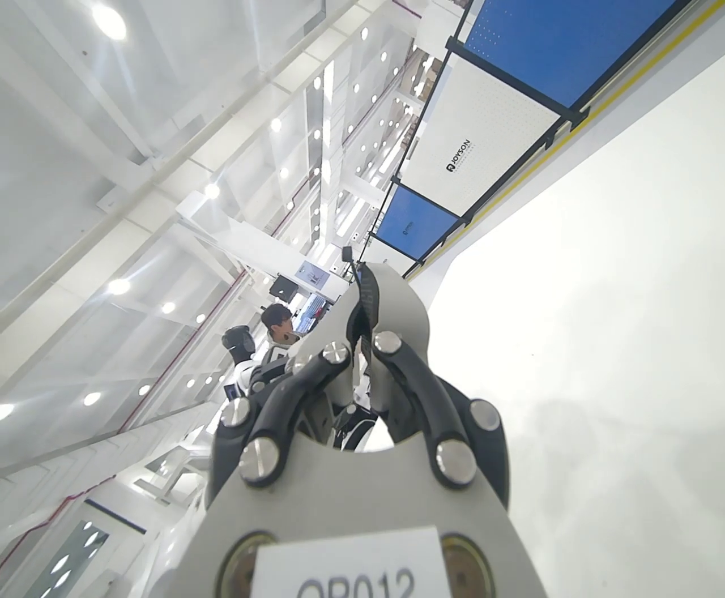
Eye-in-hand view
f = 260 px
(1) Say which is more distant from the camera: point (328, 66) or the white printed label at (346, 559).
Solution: point (328, 66)
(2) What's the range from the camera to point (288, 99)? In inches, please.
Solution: about 142.5 inches
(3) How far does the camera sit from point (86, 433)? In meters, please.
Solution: about 3.873 meters
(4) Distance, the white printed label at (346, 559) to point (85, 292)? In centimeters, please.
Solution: about 382.5 centimeters
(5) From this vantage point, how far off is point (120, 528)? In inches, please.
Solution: about 152.7 inches
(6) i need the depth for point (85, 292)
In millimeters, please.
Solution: about 2498 millimeters
